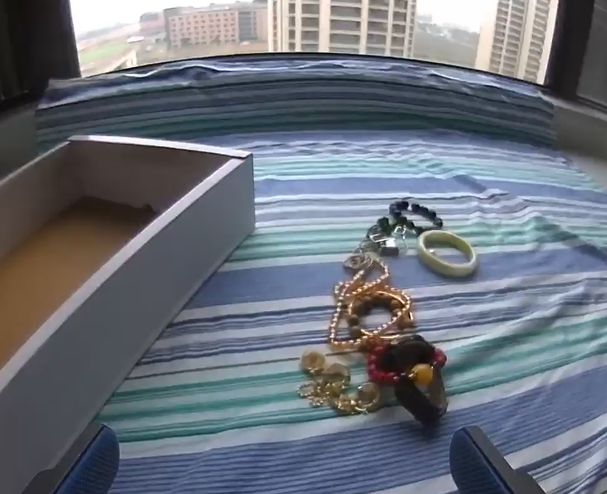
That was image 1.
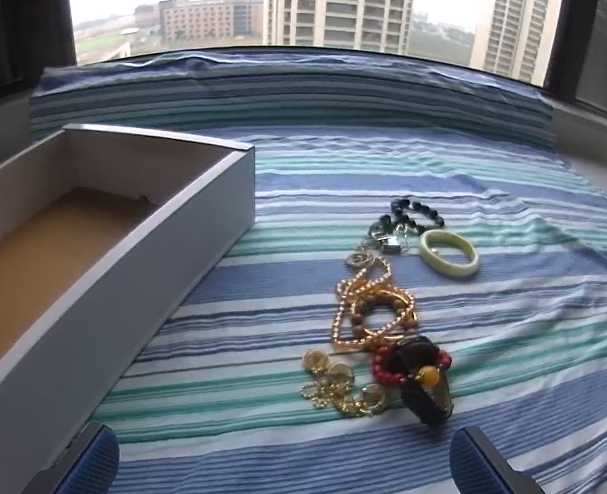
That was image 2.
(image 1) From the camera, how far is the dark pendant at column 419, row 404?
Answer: Approximately 0.278m.
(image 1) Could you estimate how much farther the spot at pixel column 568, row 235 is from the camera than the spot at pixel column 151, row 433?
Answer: The spot at pixel column 568, row 235 sits 0.253m further back.
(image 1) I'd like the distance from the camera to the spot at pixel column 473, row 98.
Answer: I'd estimate 0.811m.
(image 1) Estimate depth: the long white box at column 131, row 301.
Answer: Maybe 0.298m.
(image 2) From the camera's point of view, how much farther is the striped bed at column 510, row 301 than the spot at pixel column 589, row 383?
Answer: Looks like 0.086m.
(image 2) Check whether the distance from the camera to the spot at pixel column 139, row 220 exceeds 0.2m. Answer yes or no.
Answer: Yes.
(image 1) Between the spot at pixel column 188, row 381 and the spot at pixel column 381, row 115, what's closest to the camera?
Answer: The spot at pixel column 188, row 381 sits closer.
